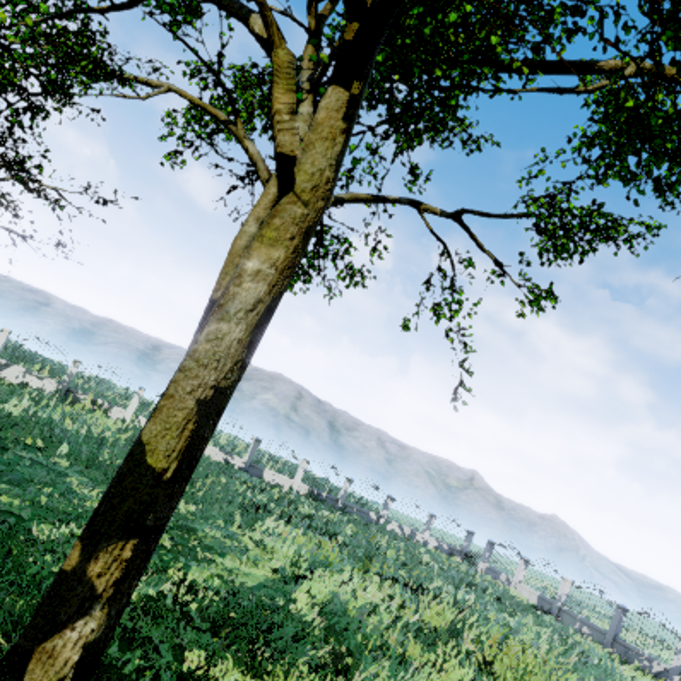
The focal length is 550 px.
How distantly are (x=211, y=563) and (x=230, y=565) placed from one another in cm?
60

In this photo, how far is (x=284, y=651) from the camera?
8.27m

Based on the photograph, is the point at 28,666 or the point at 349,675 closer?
the point at 28,666

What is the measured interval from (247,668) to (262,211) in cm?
1733

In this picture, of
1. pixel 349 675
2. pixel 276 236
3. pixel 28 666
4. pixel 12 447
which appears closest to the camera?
pixel 28 666

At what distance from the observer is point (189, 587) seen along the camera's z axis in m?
9.75

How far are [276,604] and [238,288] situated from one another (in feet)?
21.6

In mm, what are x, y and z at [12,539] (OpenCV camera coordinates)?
(-4967, 3068, 8582)

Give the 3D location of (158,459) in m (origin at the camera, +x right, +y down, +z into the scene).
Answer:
(-1.89, 1.27, 5.84)

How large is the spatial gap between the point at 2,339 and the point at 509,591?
1078 inches

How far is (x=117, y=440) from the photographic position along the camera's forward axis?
1853 cm

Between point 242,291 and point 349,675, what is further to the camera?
point 349,675

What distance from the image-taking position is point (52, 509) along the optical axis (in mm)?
10870

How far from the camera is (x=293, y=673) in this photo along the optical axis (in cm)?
760

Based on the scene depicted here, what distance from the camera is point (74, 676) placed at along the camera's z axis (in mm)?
5263

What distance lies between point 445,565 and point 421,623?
48.0 ft

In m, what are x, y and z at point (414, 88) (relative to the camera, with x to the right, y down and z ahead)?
(2.05, -6.72, 14.96)

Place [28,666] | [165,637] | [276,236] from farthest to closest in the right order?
[165,637] → [276,236] → [28,666]

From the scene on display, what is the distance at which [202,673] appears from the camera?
6.90 m

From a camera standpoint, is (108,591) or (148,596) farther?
(148,596)

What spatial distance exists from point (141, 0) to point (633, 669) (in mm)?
26694

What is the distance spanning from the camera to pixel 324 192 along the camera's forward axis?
707cm

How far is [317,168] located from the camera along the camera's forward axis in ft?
23.2
